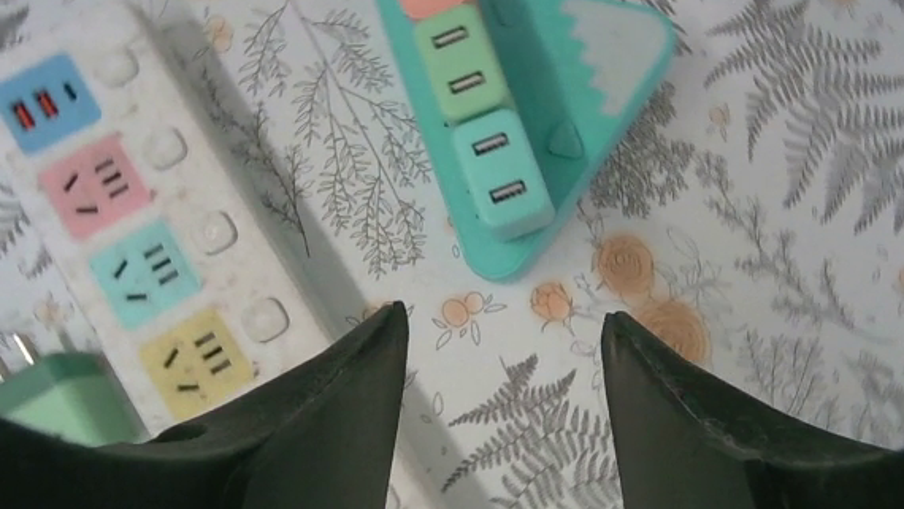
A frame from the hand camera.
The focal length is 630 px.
Would someone who claims the teal plug at (x=65, y=397) lies left of the image centre be mistaken?

no

If the picture were flipped upside down, would the white power strip at (x=195, y=302) be above the teal plug at (x=65, y=397)?

no

